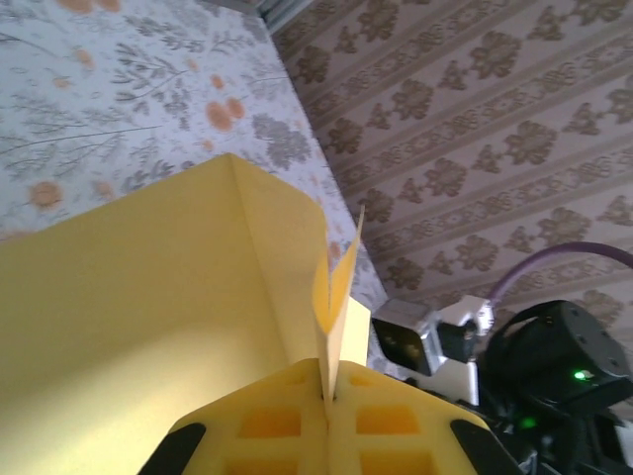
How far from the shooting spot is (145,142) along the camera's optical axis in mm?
381

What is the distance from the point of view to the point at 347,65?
672 millimetres

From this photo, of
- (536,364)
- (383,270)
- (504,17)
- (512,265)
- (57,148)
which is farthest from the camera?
(383,270)

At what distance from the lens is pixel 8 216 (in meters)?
0.27

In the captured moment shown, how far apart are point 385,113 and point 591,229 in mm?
367

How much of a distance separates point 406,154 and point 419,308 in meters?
0.47

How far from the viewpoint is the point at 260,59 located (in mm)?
600

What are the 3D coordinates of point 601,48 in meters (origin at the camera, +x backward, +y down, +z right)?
(-0.502, -0.249, 0.371)

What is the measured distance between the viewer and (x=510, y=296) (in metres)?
0.65

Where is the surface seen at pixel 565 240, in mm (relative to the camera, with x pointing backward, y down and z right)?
(-587, 4, 377)

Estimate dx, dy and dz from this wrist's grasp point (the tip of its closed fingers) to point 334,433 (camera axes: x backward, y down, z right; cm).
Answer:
(3.3, -0.4, 0.1)

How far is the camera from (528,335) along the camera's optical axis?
270mm

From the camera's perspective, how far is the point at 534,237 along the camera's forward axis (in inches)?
23.88

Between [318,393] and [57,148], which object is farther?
[57,148]

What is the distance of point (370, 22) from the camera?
632 millimetres

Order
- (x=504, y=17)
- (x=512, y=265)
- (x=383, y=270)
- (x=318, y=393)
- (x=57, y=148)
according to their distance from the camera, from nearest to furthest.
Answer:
(x=318, y=393) → (x=57, y=148) → (x=504, y=17) → (x=512, y=265) → (x=383, y=270)

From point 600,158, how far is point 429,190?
24.4 cm

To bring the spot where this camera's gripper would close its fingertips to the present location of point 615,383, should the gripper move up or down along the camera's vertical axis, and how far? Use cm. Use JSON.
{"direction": "down", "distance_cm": 6.0}

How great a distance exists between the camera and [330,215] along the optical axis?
0.62 m

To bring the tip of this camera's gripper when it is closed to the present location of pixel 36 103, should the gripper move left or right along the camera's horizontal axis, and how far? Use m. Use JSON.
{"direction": "left", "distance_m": 0.231}

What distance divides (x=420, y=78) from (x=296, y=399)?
0.64 m

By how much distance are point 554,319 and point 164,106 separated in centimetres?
41.2

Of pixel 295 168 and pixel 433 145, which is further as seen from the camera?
pixel 433 145

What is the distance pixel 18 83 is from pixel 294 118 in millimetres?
385

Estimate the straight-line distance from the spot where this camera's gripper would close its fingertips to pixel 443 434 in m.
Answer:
0.04

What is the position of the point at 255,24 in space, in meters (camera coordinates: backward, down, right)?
(-0.620, -0.346, -0.104)

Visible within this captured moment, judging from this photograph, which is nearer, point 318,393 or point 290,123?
point 318,393
